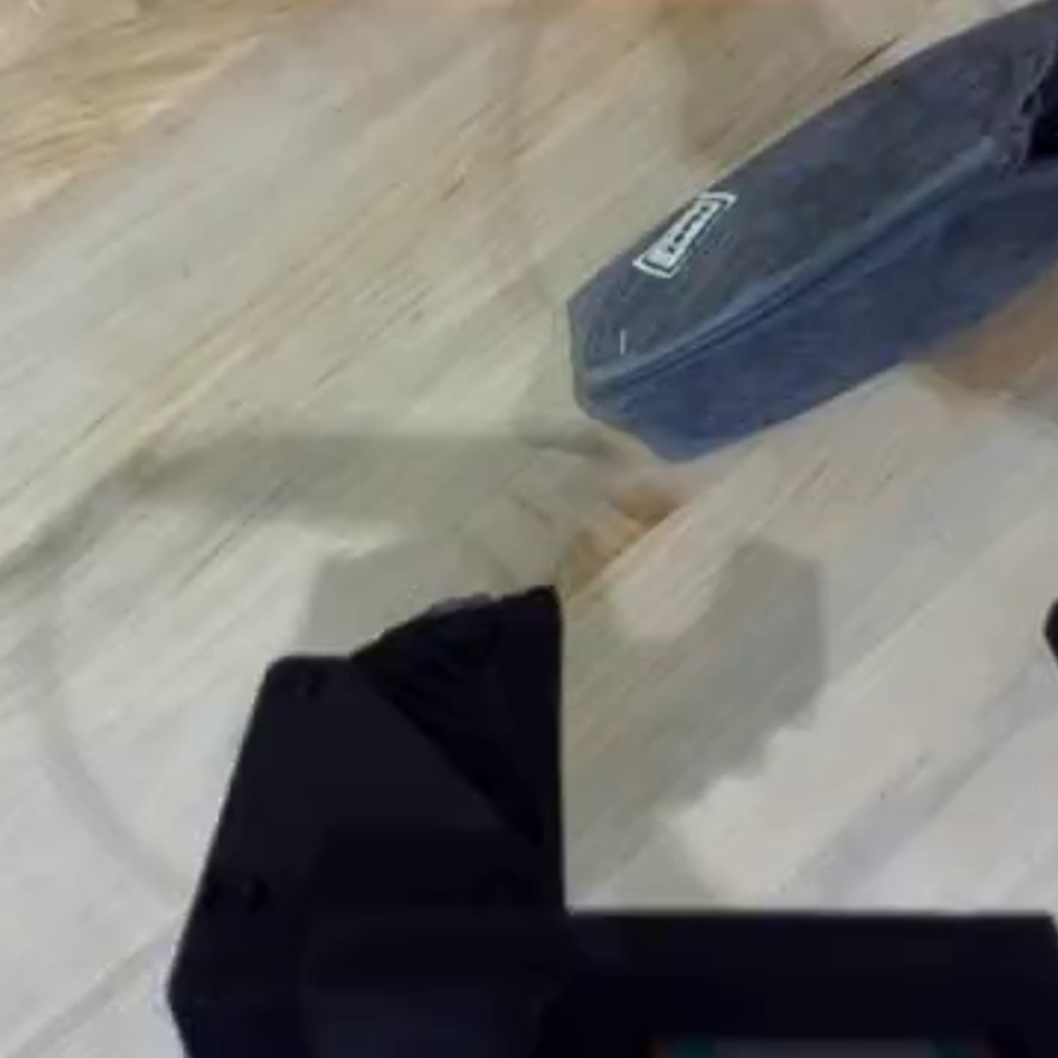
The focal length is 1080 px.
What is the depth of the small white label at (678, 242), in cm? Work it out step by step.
Actual span ≈ 3.9 cm
Endpoints: (647, 274), (729, 192)
Apparent span = √((729 − 647)² + (274 − 192)²) = 116 px
Distance = focal length × actual span / apparent span = 1080 × 3.9 / 116 = 36.3 cm
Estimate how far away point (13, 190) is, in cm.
37.7
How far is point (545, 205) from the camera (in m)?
0.404
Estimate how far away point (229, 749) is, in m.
0.384
